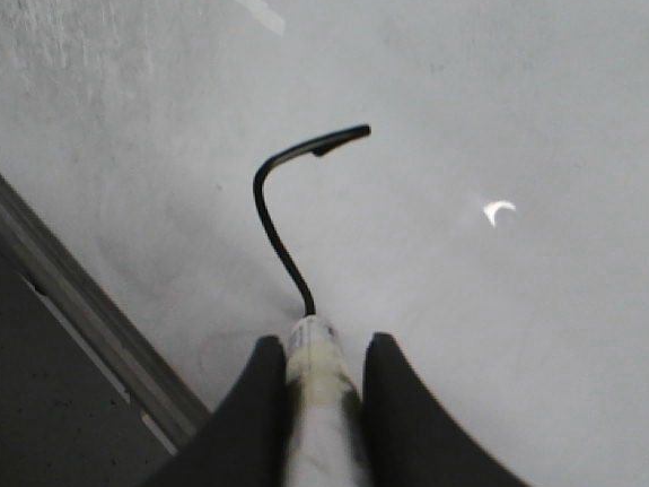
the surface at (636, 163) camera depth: 155 millimeters
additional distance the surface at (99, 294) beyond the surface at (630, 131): 72 millimeters
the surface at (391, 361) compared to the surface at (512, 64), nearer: The surface at (391, 361)
